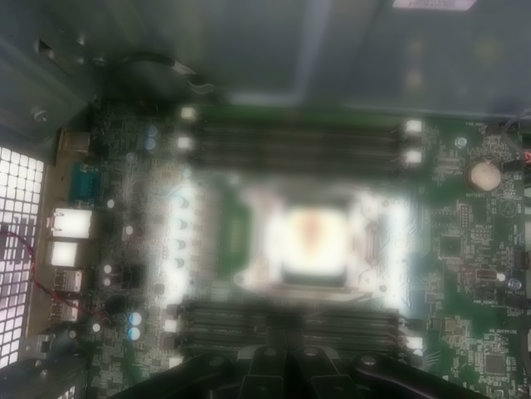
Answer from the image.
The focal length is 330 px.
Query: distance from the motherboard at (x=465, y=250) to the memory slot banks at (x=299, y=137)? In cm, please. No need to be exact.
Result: Approximately 14 cm
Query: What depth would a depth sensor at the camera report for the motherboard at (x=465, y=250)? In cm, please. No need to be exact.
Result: Approximately 22 cm
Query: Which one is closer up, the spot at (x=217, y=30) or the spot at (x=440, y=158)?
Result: The spot at (x=217, y=30)
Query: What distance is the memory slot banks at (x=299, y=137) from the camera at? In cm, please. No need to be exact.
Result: Approximately 23 cm
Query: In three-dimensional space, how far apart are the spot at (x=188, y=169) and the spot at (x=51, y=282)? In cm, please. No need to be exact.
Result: Approximately 11 cm
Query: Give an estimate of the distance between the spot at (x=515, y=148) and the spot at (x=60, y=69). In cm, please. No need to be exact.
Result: Approximately 28 cm
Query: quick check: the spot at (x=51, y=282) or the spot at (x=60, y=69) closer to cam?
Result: The spot at (x=60, y=69)
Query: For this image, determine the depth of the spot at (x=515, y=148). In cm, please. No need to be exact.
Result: Approximately 22 cm
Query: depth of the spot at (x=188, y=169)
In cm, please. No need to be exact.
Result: Approximately 22 cm
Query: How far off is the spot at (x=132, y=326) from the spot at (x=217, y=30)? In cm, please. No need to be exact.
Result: Approximately 18 cm
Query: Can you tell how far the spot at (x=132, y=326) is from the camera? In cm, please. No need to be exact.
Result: Approximately 21 cm
